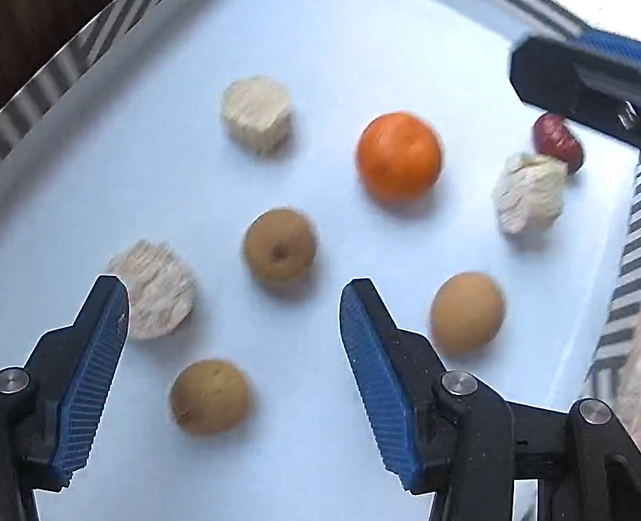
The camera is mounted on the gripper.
Q: Checking: how far is pixel (585, 102) from my camera right now?
[A] 5.1 centimeters
[B] 9.6 centimeters
A: [B]
Q: How long would a straight line from pixel (244, 135) to pixel (585, 102) be?
[A] 7.0 centimeters
[B] 11.8 centimeters
A: [B]
Q: Now find how far pixel (239, 172) is from pixel (214, 244).
A: 3.0 centimeters
Q: In this picture, how far from the camera is pixel (285, 375)?
[A] 28.0 centimeters
[B] 16.0 centimeters
[C] 49.2 centimeters
A: [B]
Q: What's the distance to pixel (214, 244) from the camera position?
[A] 30.7 centimeters
[B] 16.8 centimeters
[C] 55.9 centimeters
A: [B]
Q: Pixel (488, 177) — depth?
[A] 41.4 centimeters
[B] 19.4 centimeters
[C] 9.1 centimeters
[D] 4.3 centimeters
A: [B]
